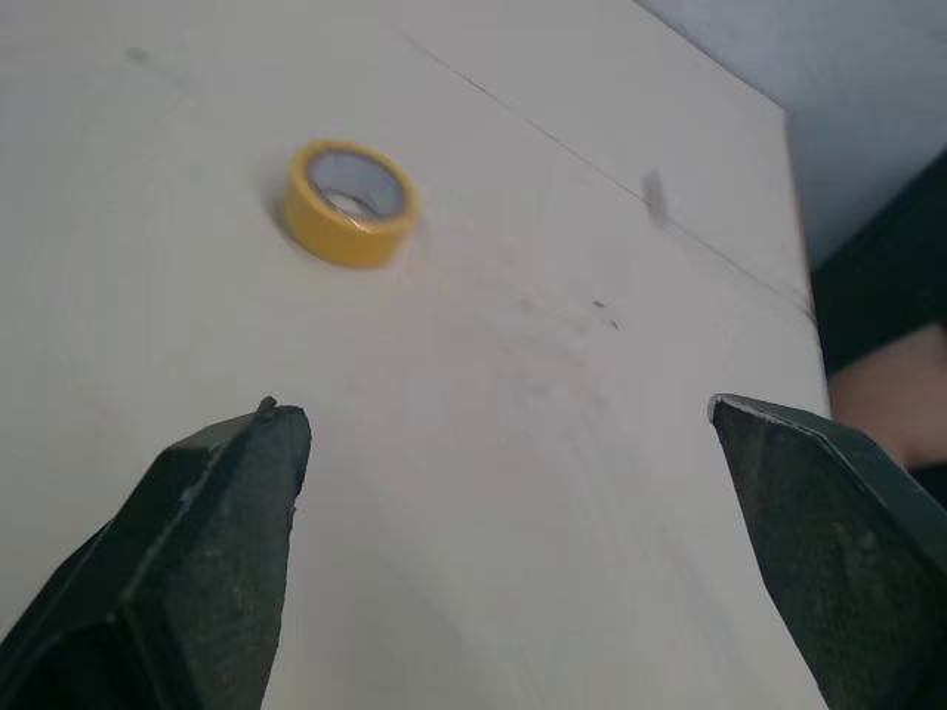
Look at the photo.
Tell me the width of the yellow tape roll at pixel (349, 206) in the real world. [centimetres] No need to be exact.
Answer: 4 centimetres
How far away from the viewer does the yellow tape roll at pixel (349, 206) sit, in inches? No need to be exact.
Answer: 8 inches
